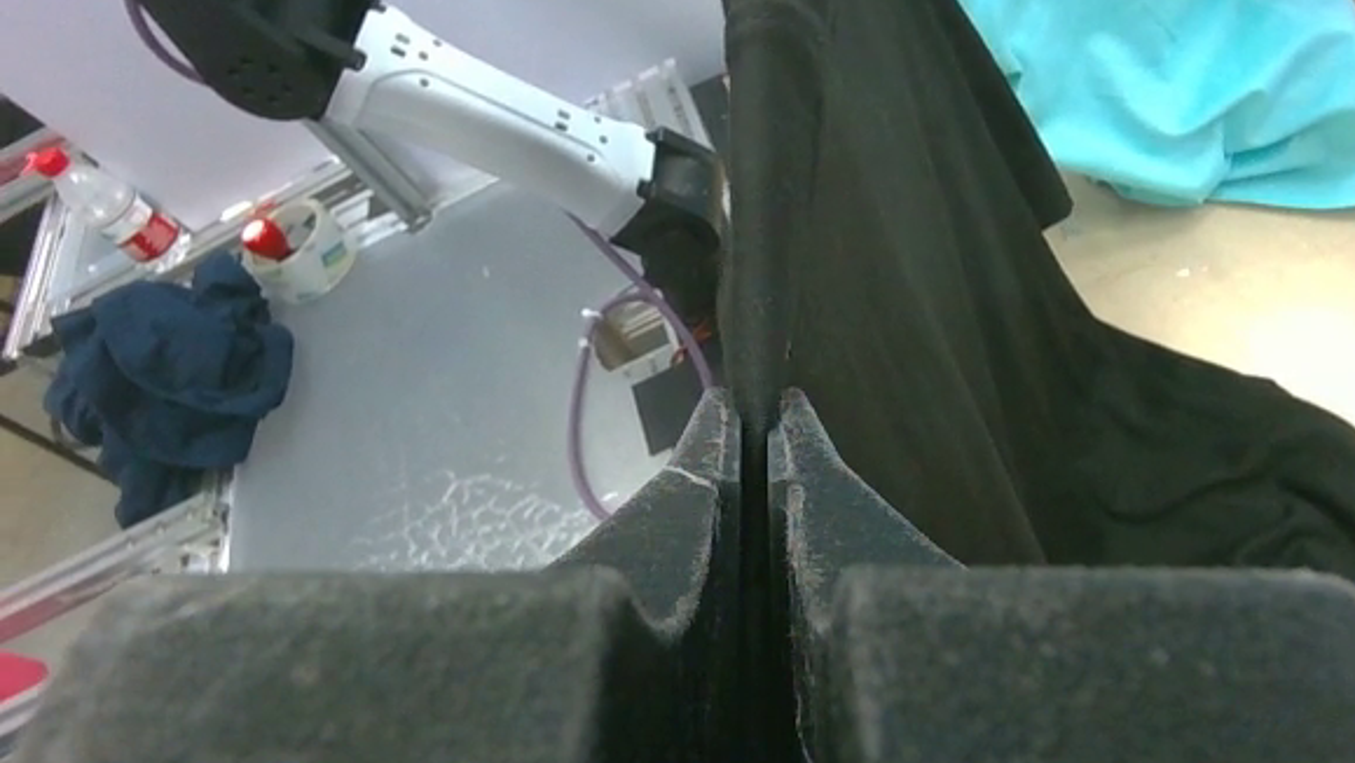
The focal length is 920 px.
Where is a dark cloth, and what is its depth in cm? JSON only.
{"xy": [169, 380], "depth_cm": 76.0}
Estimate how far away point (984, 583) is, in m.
0.034
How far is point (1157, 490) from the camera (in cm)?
51.0
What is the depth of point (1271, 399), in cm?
52.2
